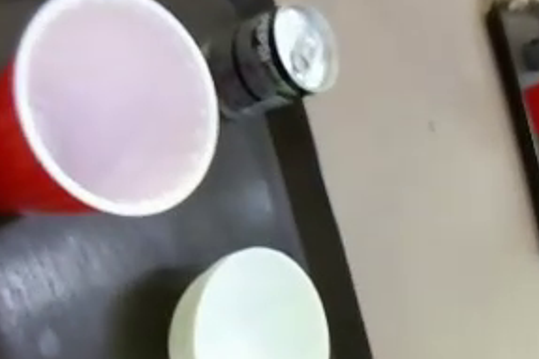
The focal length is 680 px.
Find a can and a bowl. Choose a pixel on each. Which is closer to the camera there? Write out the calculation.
Can: at (277, 59), depth ~ 34.0 cm
Bowl: at (246, 348), depth ~ 39.4 cm
Compare the depths: 34.0 < 39.4
Closer: can
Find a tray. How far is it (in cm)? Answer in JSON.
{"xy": [72, 292], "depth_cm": 37.7}
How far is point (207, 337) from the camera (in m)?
0.373
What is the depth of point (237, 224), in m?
0.482
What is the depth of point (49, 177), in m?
0.249
